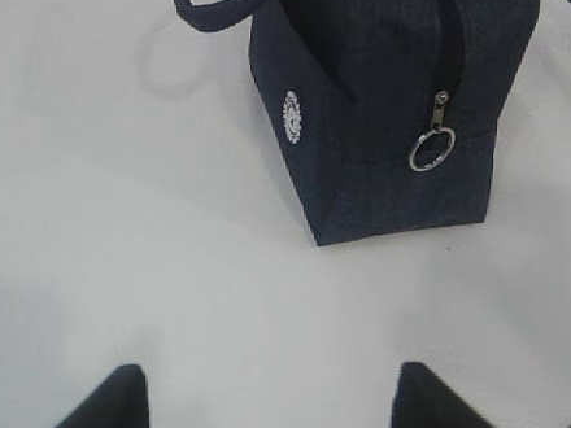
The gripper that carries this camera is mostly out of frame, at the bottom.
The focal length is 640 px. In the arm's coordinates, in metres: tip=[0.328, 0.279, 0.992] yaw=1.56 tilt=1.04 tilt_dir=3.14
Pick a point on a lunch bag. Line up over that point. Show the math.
Lunch bag: pixel (388, 95)
Spot straight below the gripper: below the image
Offset right in the image ≈ 0.066 m
Offset up in the image ≈ 0.235 m
Image right, in the arm's axes = (cos(yaw), sin(yaw)) = (cos(1.56), sin(1.56)) = (0.011, 1.000)
Image up, in the arm's axes = (-sin(yaw), cos(yaw)) = (-1.000, 0.011)
Move = offset right * image right + offset up * image up = 0.066 * (0.011, 1.000) + 0.235 * (-1.000, 0.011) = (-0.234, 0.069) m
New position = tip + move = (0.328, 0.279) + (-0.234, 0.069) = (0.094, 0.348) m
Length of the move = sqrt((-0.234)^2 + 0.069^2) = 0.244 m
Lined up before moving (within 0.02 m)? 0.244 >= 0.02, so no
